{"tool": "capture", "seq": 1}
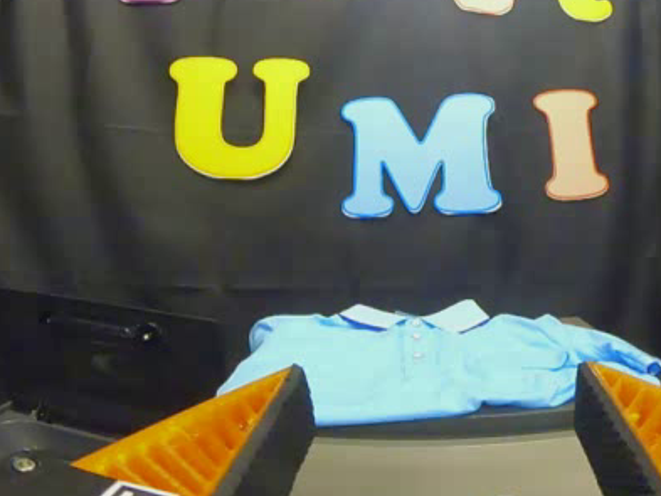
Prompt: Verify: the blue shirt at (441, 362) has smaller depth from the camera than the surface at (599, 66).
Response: Yep.

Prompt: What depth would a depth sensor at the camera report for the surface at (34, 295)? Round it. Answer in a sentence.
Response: The estimated depth of the surface at (34, 295) from the camera is 0.68 m.

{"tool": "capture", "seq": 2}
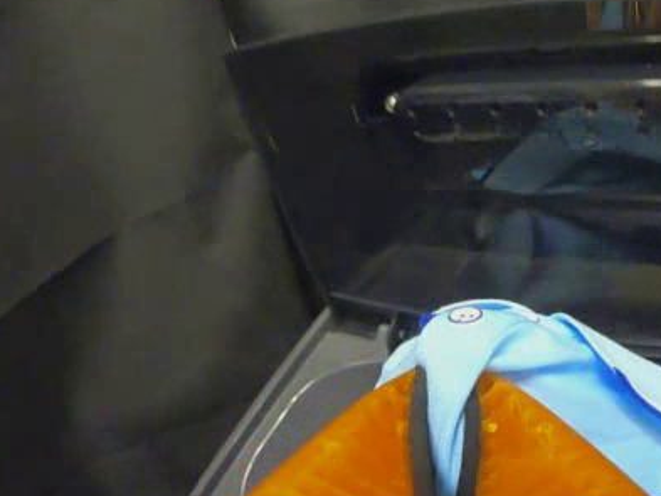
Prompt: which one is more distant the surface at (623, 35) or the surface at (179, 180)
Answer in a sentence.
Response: Ranking the surface at (623, 35) and the surface at (179, 180) by depth, the farther comes out as the surface at (179, 180).

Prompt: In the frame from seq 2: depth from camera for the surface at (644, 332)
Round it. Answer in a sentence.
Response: Seen from the camera, the surface at (644, 332) lies at a depth of 0.27 m.

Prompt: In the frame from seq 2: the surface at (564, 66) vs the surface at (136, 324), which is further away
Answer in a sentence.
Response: Of the surface at (564, 66) and the surface at (136, 324), the one sitting further away is the surface at (136, 324).

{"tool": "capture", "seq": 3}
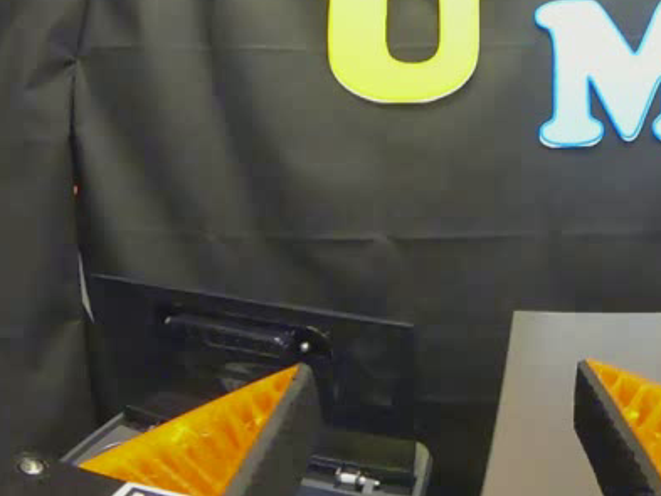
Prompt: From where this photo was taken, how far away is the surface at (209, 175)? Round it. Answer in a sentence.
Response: The camera's distance to the surface at (209, 175) comes out to 0.99 m.

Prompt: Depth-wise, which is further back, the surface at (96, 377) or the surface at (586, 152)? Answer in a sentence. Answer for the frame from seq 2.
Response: Of the surface at (96, 377) and the surface at (586, 152), the one with the larger depth is the surface at (96, 377).

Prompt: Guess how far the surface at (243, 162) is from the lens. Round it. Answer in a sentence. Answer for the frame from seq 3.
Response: Measured from the camera, the surface at (243, 162) is 1.00 m away.

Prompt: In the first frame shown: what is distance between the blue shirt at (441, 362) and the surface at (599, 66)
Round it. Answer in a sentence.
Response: Going straight from the blue shirt at (441, 362) to the surface at (599, 66) covers 1.06 m.

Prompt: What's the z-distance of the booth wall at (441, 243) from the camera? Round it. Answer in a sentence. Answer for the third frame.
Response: Looking through the camera, the booth wall at (441, 243) is about 0.97 m away.

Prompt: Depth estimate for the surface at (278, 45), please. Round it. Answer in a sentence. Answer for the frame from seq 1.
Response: The camera's distance to the surface at (278, 45) comes out to 1.22 m.

